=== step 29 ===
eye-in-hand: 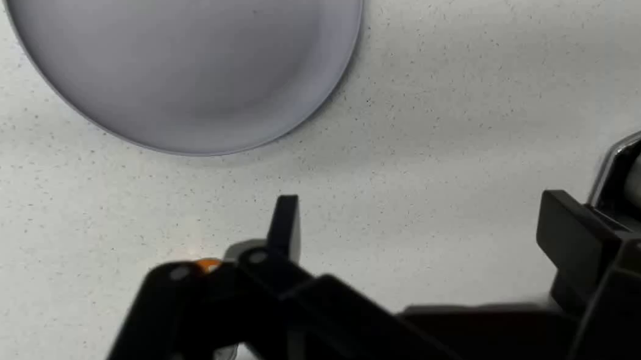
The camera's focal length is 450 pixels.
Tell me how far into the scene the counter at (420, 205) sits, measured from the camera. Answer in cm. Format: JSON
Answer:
{"answer_cm": 51.9}
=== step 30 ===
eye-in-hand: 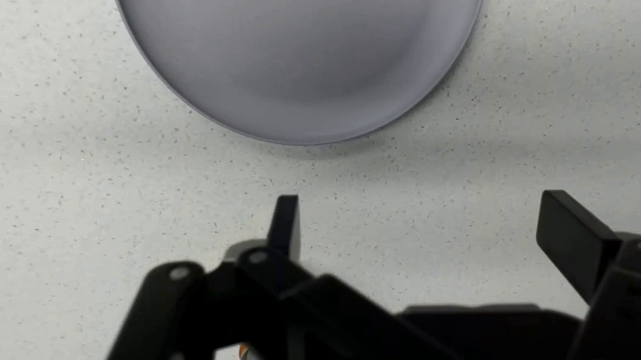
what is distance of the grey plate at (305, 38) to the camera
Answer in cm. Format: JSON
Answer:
{"answer_cm": 34.1}
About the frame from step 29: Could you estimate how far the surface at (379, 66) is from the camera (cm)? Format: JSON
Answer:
{"answer_cm": 42.1}
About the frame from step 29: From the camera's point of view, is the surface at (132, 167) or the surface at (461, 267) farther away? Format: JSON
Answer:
{"answer": "surface at (461, 267)"}
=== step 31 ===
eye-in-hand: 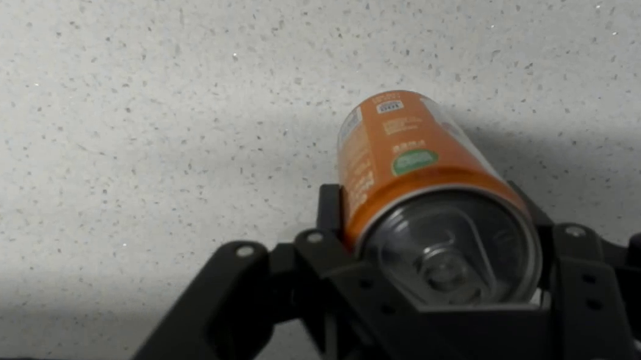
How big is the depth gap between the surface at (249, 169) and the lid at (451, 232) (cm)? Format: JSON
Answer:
{"answer_cm": 13.7}
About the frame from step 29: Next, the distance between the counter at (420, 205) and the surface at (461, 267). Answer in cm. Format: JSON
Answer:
{"answer_cm": 13.1}
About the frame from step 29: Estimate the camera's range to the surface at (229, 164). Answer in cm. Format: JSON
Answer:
{"answer_cm": 43.5}
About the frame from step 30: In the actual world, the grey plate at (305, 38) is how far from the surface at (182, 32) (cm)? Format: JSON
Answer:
{"answer_cm": 9.1}
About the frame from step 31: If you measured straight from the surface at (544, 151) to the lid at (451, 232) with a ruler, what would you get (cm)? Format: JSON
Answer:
{"answer_cm": 16.1}
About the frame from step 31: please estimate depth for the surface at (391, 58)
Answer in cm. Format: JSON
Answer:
{"answer_cm": 23.3}
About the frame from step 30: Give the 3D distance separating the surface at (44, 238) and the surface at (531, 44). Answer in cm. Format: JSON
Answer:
{"answer_cm": 46.0}
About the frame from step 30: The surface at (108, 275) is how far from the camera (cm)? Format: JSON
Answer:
{"answer_cm": 44.2}
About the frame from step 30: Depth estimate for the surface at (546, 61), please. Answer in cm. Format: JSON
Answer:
{"answer_cm": 37.1}
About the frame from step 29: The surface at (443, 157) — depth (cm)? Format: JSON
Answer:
{"answer_cm": 49.2}
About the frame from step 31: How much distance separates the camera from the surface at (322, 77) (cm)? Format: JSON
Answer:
{"answer_cm": 23.8}
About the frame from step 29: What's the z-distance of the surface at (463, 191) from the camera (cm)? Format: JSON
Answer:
{"answer_cm": 52.4}
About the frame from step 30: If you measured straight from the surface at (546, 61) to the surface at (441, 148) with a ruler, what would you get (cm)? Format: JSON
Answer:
{"answer_cm": 11.6}
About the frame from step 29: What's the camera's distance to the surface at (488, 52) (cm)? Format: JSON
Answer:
{"answer_cm": 44.0}
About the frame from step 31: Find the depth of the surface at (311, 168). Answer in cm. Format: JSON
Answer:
{"answer_cm": 26.4}
